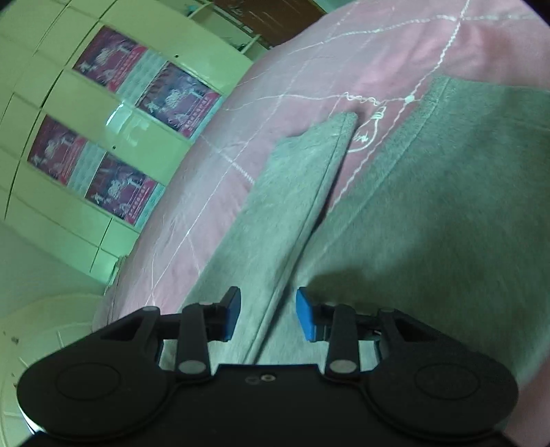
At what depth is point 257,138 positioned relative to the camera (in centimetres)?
40.0

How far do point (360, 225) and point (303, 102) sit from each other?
0.868ft

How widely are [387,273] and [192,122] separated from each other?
179.3 centimetres

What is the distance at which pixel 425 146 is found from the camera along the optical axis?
118mm

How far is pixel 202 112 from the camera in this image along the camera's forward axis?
1593 mm

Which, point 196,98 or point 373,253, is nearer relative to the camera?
point 373,253

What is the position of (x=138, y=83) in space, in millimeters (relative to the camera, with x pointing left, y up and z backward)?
(890, 1027, -1349)

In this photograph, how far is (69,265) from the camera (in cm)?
164.3

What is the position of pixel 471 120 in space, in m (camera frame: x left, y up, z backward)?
(-0.116, 0.067, -0.104)

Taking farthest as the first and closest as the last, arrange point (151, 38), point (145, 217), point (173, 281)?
point (145, 217)
point (151, 38)
point (173, 281)

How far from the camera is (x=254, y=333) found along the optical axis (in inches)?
6.13

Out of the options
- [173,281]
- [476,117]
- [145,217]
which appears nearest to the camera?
[476,117]

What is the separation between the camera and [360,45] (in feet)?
0.89

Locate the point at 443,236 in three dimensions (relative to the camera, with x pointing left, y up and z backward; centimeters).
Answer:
(-7.5, 0.0, -9.3)

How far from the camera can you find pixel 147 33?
119.7 cm

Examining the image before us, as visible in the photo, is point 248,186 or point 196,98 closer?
point 248,186

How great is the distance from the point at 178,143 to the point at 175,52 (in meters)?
0.68

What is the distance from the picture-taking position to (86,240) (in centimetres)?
164.8

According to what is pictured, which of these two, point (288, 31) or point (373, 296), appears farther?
point (288, 31)

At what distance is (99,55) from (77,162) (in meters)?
0.78

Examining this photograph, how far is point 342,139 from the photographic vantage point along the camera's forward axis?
205mm

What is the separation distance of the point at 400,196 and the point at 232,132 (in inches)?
20.51

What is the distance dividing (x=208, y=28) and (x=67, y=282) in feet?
7.13
